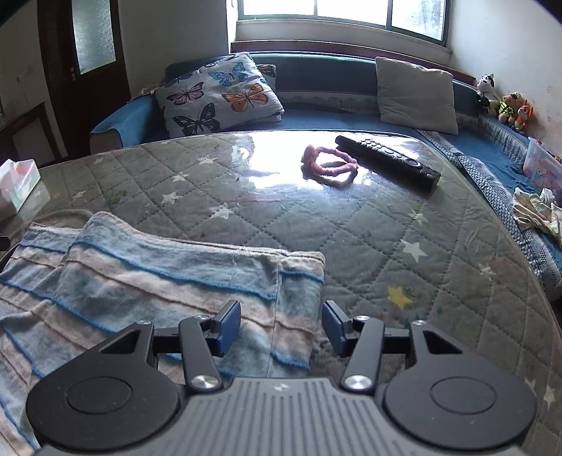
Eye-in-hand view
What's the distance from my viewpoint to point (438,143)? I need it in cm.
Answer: Maybe 122.1 cm.
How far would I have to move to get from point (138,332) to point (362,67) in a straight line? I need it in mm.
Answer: My estimate is 1787 mm.
